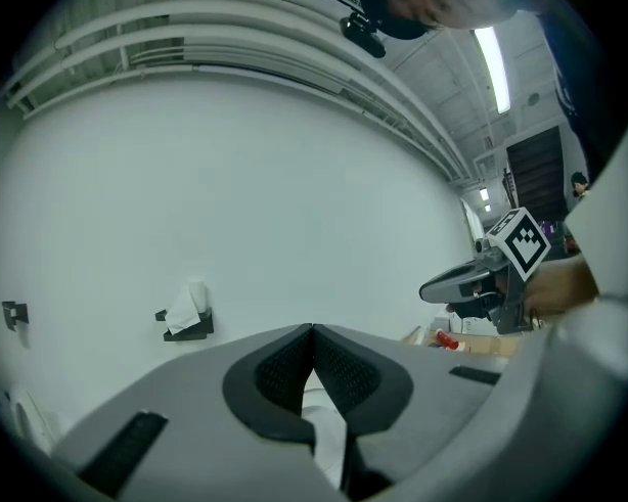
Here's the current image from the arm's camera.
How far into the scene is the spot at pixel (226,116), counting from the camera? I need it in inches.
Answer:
roughly 24 in
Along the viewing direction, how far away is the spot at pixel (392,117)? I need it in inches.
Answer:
roughly 49 in
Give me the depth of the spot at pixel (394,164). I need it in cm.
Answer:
roughly 129 cm
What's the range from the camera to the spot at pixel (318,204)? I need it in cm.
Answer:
roughly 77 cm
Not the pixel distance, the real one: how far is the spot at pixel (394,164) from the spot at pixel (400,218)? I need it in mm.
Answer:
roughly 617 mm
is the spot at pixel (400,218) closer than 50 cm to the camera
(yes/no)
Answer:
no
